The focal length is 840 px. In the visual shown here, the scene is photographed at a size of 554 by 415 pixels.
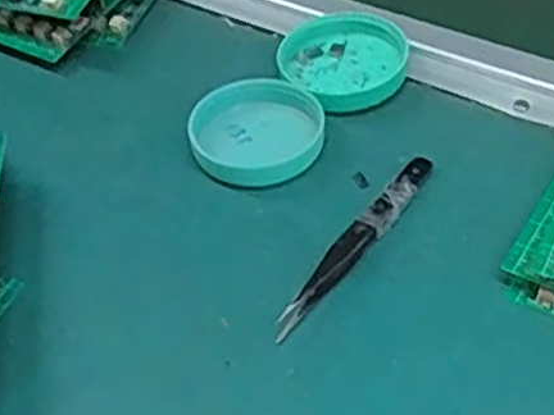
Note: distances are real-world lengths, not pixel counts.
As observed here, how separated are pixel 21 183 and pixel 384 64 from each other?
194 mm

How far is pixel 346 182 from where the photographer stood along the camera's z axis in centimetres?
39.5

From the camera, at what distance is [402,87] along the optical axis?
1.433 feet

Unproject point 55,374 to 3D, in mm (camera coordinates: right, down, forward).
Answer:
(-88, 67, 336)

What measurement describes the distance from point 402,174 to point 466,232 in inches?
1.64

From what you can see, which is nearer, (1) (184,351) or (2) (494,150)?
(1) (184,351)

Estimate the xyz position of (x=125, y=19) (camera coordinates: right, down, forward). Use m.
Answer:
(-0.089, -0.111, 0.502)

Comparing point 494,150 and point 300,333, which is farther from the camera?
point 494,150

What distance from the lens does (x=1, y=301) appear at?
360 mm

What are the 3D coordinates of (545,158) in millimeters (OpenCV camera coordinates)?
(125, -23, 390)

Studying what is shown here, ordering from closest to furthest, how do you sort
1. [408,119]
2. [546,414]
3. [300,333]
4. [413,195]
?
1. [546,414]
2. [300,333]
3. [413,195]
4. [408,119]

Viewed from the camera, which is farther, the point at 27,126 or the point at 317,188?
the point at 27,126

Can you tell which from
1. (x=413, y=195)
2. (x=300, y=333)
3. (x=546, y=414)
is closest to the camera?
(x=546, y=414)

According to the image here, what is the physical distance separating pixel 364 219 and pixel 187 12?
206 millimetres

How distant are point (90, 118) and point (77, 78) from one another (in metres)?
0.04

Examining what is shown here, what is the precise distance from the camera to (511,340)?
0.33 metres

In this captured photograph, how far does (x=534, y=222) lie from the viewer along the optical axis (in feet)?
1.16

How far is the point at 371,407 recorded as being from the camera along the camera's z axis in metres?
0.31

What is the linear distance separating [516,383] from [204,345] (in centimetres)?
12.2

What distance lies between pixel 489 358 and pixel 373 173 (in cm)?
11.0

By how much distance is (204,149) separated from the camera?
1.354ft

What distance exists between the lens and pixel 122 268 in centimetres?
36.8

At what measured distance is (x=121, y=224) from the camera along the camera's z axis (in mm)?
385
